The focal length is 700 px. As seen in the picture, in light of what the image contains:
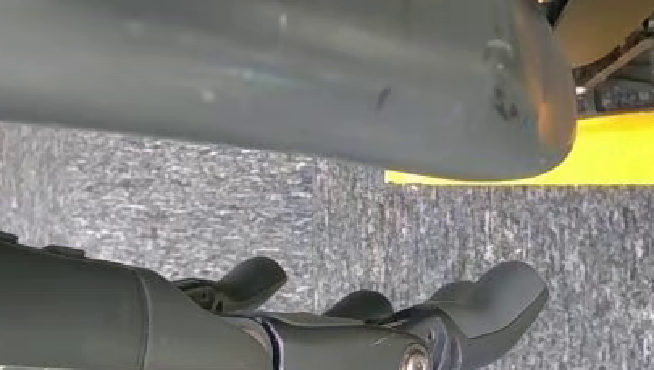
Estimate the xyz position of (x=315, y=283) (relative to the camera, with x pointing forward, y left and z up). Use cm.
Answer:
(86.6, 1.3, -12.3)

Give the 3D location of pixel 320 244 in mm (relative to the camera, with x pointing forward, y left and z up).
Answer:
(861, 7, -74)

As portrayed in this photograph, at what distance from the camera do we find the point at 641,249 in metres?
0.622

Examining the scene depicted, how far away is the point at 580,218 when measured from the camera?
658 millimetres

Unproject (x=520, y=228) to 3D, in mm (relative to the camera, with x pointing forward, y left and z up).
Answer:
(696, -196, -44)

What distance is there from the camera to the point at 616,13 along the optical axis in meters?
0.339

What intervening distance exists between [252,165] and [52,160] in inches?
19.68

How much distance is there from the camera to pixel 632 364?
0.627m

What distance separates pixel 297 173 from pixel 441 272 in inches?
9.25

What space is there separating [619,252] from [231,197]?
0.519 meters

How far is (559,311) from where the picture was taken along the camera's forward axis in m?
0.671

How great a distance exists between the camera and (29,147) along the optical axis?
4.262 feet

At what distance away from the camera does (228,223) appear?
0.964 metres

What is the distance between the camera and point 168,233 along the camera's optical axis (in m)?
1.047

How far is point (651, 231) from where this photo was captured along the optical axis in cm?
61.7

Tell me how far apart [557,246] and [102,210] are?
767 mm
